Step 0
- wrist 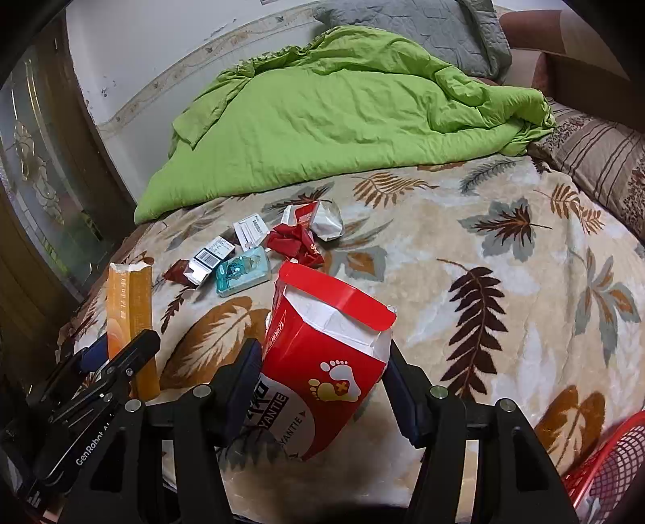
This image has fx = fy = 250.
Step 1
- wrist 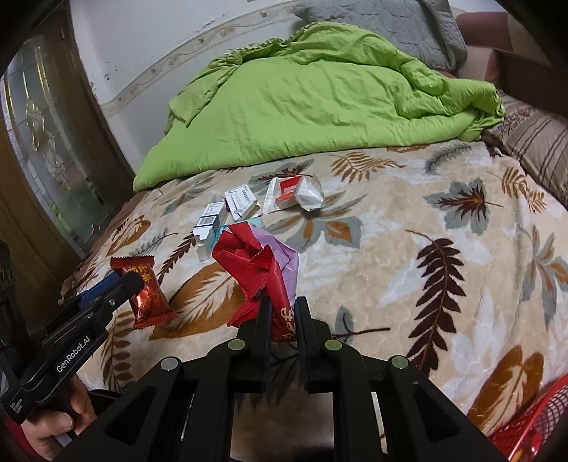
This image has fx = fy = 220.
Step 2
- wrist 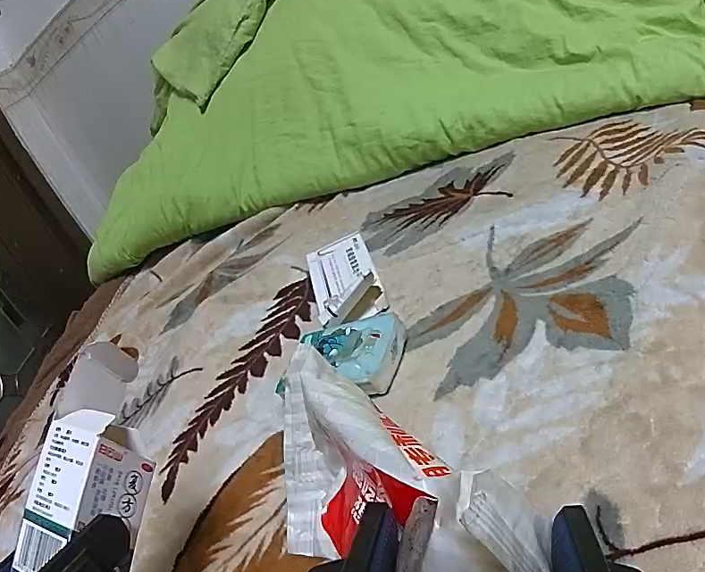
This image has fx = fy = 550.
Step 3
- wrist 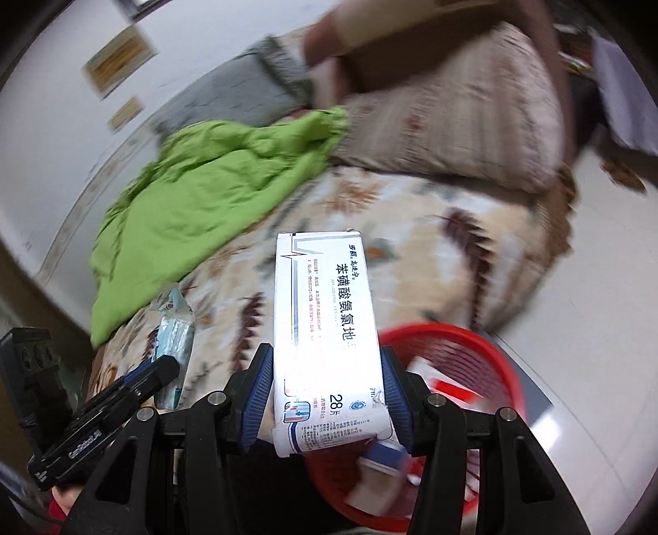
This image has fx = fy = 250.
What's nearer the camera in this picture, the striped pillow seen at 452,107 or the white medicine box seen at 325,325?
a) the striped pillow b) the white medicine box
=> b)
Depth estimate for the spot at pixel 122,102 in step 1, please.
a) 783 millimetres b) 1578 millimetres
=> a)
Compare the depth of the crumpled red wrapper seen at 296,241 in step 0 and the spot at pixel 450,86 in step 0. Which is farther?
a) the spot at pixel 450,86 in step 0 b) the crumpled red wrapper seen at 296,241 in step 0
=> a)
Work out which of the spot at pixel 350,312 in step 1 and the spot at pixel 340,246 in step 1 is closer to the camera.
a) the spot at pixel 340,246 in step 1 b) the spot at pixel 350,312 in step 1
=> b)
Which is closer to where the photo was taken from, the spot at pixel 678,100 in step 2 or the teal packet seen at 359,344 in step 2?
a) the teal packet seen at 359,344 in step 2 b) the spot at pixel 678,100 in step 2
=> a)
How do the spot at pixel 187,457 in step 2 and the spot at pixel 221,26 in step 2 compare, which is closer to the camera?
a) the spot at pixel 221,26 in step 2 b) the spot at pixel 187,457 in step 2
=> b)
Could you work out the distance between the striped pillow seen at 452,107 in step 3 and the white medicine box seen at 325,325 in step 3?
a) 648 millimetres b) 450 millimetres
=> b)
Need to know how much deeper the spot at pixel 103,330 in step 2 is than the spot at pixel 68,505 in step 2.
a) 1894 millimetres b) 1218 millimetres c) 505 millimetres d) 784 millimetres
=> c)
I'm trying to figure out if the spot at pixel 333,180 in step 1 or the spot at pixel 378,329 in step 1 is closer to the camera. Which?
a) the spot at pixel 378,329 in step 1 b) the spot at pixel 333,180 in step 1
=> a)
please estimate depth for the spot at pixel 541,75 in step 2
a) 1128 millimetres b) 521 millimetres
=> b)
